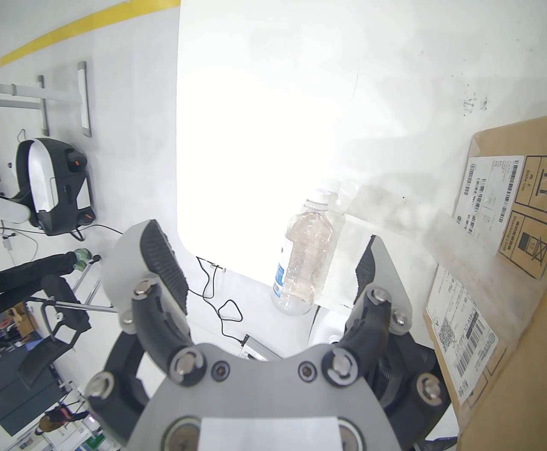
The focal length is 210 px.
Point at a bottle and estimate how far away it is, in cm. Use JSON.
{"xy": [308, 234], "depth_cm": 27.5}
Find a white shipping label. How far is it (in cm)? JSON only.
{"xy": [487, 174], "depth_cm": 16.7}
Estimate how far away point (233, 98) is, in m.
0.297
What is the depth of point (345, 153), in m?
0.261
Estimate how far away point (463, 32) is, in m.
0.179
